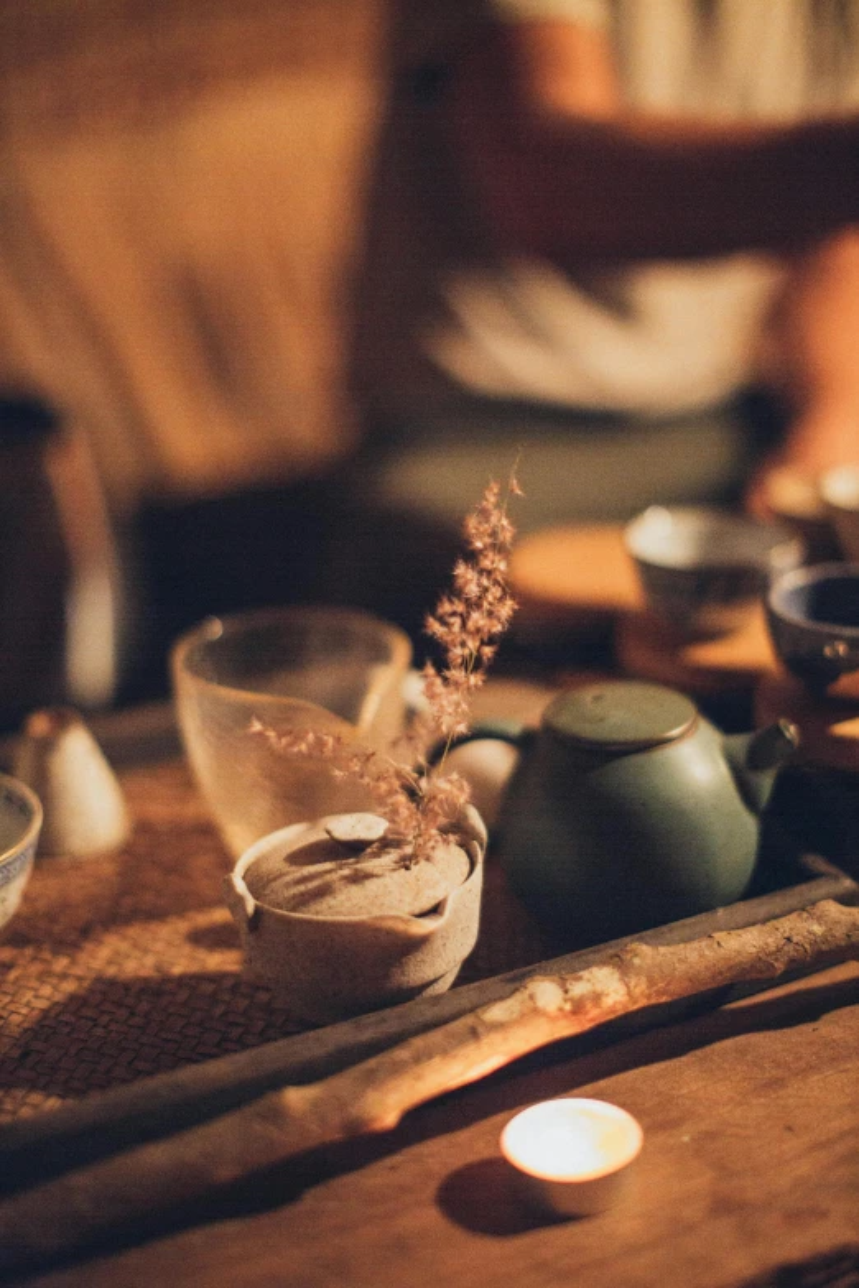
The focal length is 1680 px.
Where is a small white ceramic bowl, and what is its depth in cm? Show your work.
Pixel: (706, 565)
Opposite edges: (631, 558), (795, 566)
Size in the image = sqrt((795 - 631)^2 + (566 - 558)^2) = 164 px
Real size: about 8.5 cm
Depth = focal length * real size / size in the image = 1680 * 8.5 / 164 = 87.1 cm
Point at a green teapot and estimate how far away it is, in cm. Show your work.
Pixel: (631, 808)
Opposite edges: (496, 854), (795, 745)
Size in the image = sqrt((795 - 496)^2 + (854 - 745)^2) = 318 px
Real size: about 13.0 cm
Depth = focal length * real size / size in the image = 1680 * 13.0 / 318 = 68.7 cm
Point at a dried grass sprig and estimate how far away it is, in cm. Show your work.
Pixel: (445, 693)
Opposite edges: (385, 844), (514, 469)
Size in the image = sqrt((514 - 385)^2 + (844 - 469)^2) = 397 px
Real size: about 15.4 cm
Depth = focal length * real size / size in the image = 1680 * 15.4 / 397 = 65.2 cm
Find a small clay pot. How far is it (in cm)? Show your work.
Pixel: (354, 915)
Opposite edges: (239, 928), (479, 898)
Size in the image = sqrt((479 - 239)^2 + (928 - 898)^2) = 242 px
Real size: about 9.2 cm
Depth = focal length * real size / size in the image = 1680 * 9.2 / 242 = 63.9 cm
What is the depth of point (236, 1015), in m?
0.679
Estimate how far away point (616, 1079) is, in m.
0.649
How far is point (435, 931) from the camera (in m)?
0.626
